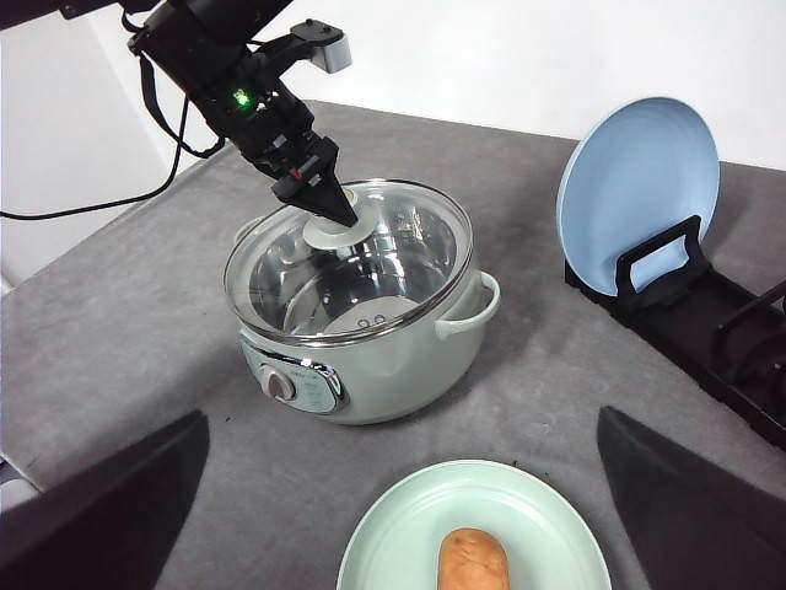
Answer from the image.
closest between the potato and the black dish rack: The potato.
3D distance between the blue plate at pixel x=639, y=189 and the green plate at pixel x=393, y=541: 42.1 cm.
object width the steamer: 22.6 cm.
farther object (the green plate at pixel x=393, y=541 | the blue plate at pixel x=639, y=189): The blue plate.
